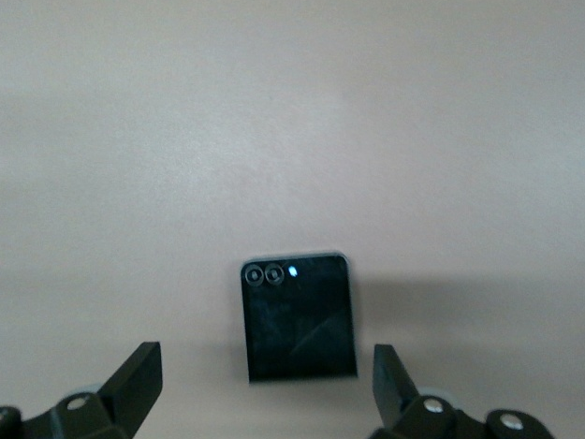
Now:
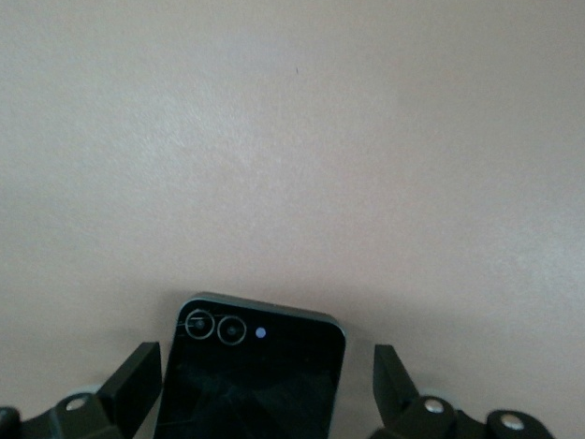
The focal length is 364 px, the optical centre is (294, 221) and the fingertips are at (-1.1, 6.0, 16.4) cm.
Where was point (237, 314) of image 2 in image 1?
[275, 263]
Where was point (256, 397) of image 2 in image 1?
[299, 327]
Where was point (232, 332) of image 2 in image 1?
[275, 275]
